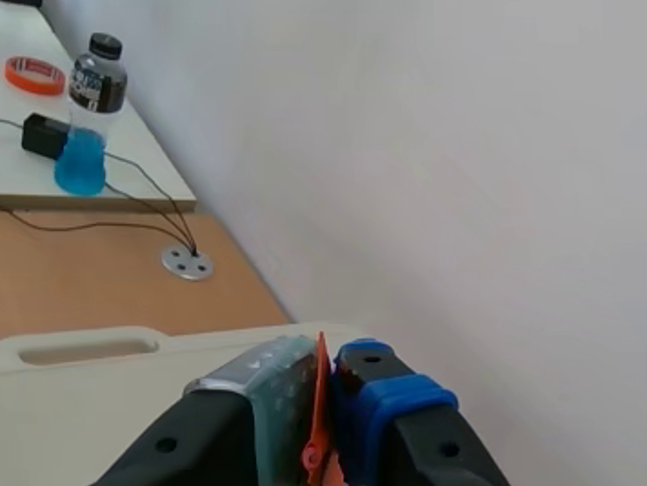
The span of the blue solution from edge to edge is 6.4 cm.
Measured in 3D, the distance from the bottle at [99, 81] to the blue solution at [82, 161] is 13.0 cm.
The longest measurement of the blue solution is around 9.3 cm.
